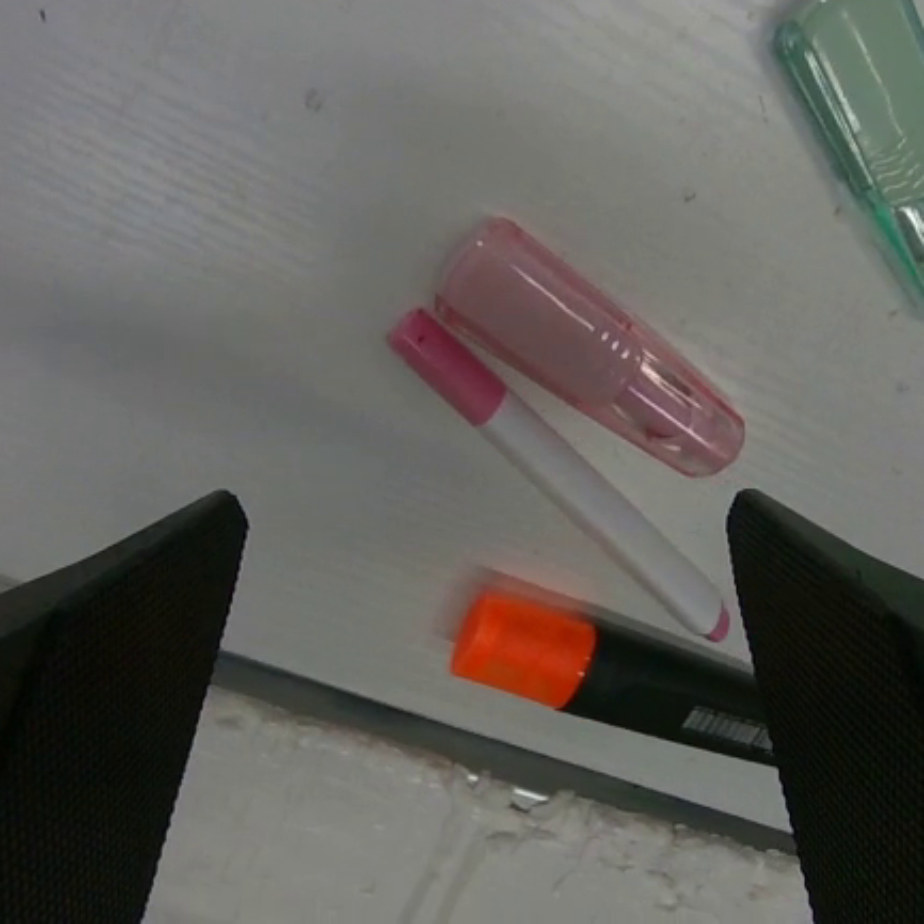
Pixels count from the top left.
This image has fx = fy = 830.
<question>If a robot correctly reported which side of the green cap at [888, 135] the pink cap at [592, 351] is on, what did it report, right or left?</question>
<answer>Left</answer>
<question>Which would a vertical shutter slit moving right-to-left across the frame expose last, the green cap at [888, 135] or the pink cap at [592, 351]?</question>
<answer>The pink cap</answer>
